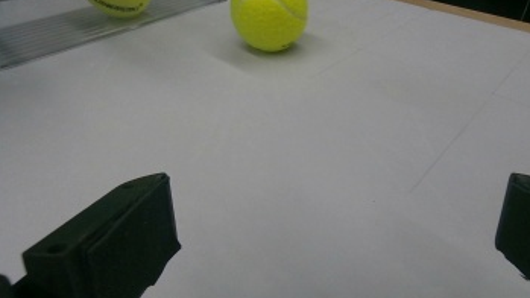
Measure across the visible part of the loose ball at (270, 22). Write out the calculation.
Physical size ≈ 6.0 cm
Endpoints: (233, 22), (306, 22)
Apparent size = 306 - 233 = 73 px
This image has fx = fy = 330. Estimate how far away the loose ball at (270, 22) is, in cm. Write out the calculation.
Depth = focal length × physical size / apparent size = 330 × 6.0 / 73 = 27.1 cm
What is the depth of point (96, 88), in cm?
24.8
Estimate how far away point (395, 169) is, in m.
0.189
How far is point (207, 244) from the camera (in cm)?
15.1
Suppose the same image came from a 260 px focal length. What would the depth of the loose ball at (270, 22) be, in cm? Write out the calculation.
Depth = focal length × physical size / apparent size = 260 × 6.0 / 73 = 21.4 cm
